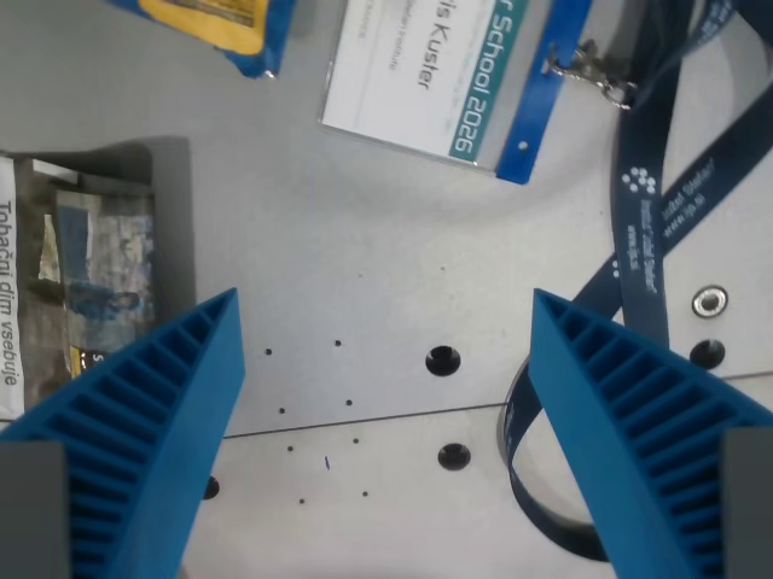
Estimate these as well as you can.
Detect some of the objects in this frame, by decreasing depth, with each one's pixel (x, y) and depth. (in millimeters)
dark blue lanyard: [635, 194], 334 mm
dark blue lanyard: [737, 151], 331 mm
dark blue lanyard: [663, 46], 305 mm

